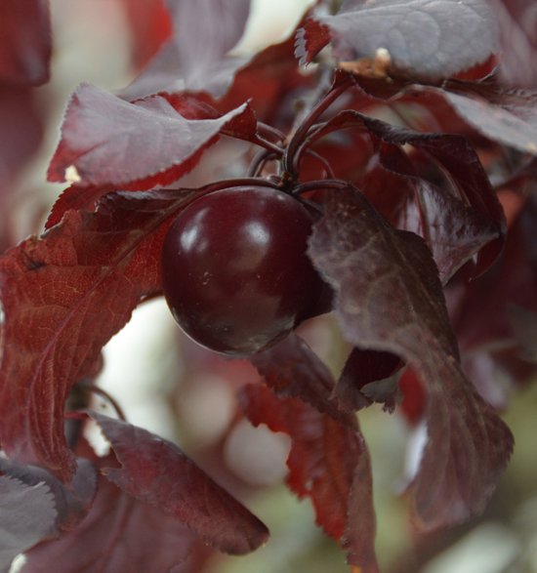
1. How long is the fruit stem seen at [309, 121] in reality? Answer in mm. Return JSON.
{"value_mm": 19}
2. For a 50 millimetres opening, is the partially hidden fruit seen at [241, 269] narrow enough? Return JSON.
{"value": true}
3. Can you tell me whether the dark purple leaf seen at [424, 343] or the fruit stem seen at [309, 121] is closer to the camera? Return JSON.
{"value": "dark purple leaf"}
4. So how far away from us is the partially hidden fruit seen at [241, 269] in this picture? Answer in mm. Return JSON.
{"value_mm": 214}
